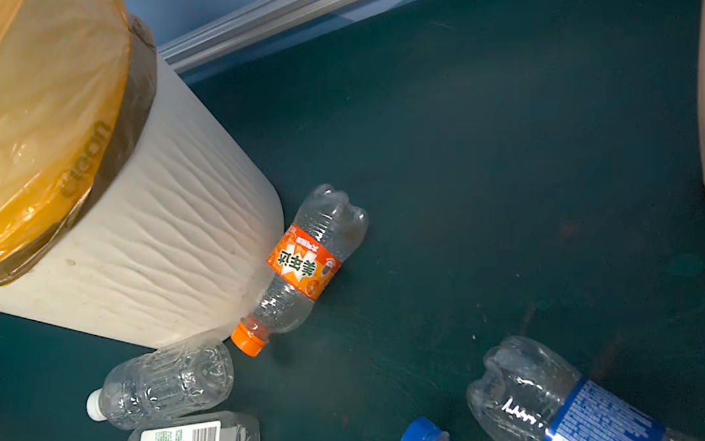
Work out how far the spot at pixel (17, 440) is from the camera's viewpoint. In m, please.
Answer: Depth: 0.50 m.
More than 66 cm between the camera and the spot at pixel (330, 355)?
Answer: no
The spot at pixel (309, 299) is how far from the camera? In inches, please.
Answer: Depth: 15 in.
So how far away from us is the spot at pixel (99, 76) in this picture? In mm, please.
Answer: Its depth is about 253 mm.
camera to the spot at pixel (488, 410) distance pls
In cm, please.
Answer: I'd estimate 28 cm.
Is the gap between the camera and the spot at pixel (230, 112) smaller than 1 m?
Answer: yes
